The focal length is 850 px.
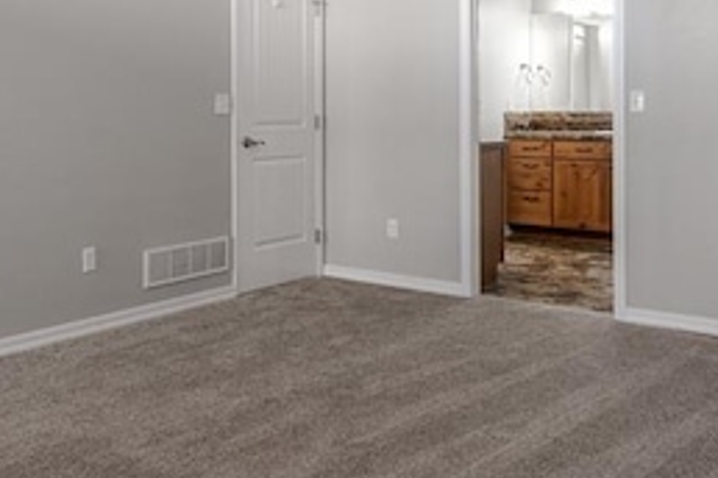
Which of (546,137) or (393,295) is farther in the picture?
(546,137)

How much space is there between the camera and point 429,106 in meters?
5.33

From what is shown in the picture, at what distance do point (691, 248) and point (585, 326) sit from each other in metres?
0.66

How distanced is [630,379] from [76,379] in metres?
2.29

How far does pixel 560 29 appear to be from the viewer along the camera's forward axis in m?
8.64

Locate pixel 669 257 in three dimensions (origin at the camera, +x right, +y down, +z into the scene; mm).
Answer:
(1570, 61, 4665)

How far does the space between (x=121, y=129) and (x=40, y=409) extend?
5.39 ft

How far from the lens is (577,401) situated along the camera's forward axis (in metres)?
3.50

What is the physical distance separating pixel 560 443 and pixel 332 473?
82 centimetres

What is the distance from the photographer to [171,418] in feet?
10.4

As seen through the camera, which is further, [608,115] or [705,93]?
[608,115]

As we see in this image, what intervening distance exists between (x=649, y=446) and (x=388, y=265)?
270 centimetres

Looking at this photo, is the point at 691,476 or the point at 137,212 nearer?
the point at 691,476

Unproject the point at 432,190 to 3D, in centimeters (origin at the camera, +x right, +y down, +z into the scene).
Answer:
(44, -32, 537)

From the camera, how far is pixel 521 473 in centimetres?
281

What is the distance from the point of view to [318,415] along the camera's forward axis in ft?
10.6

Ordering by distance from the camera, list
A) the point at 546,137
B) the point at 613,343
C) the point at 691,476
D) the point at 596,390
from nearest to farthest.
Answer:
the point at 691,476 → the point at 596,390 → the point at 613,343 → the point at 546,137

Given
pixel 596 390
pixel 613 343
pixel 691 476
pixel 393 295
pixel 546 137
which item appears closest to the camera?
pixel 691 476

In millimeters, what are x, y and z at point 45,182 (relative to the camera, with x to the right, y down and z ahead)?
(-1499, -272, 3930)

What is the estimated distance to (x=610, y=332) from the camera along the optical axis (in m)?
4.57

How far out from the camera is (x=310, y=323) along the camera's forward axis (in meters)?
4.56

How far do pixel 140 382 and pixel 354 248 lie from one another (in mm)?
2412

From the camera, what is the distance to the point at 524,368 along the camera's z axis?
153 inches
